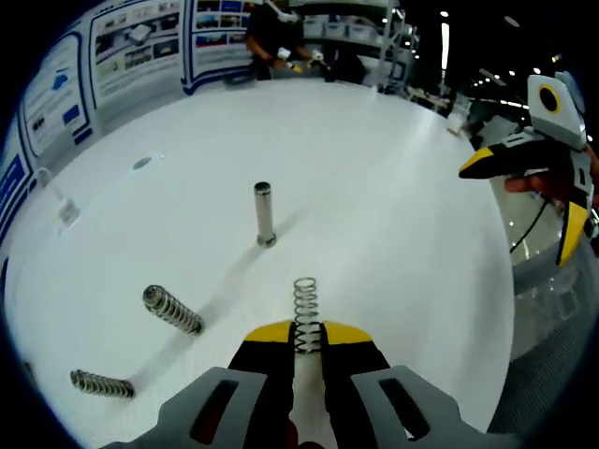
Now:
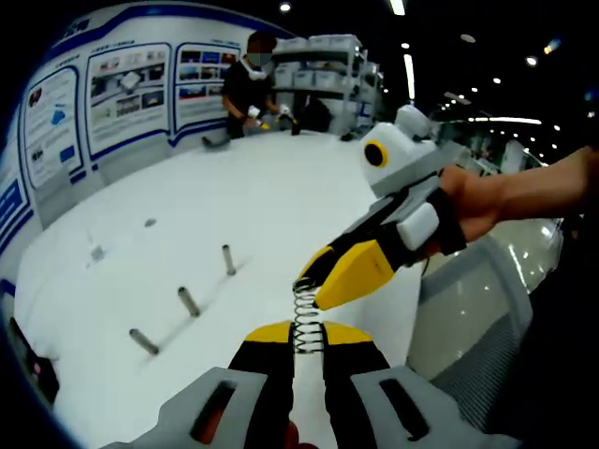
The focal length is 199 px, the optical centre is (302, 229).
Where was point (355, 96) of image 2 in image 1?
[390, 55]
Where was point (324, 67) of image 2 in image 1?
[357, 22]
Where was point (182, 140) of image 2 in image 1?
[199, 88]
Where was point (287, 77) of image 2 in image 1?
[317, 27]
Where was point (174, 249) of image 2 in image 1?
[169, 199]
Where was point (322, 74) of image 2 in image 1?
[356, 27]
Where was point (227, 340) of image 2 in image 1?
hidden
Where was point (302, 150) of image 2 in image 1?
[339, 96]
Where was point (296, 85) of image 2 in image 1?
[327, 35]
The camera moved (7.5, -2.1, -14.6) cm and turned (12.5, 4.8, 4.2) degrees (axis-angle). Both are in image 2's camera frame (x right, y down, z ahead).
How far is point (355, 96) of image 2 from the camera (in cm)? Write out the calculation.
Same point in image 1: (390, 55)
Lens distortion: too large to triangulate
Estimated depth ≈ 251.7 cm
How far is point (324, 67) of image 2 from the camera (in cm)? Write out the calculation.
Same point in image 1: (357, 22)
Lens distortion: too large to triangulate
Estimated depth ≈ 274.9 cm
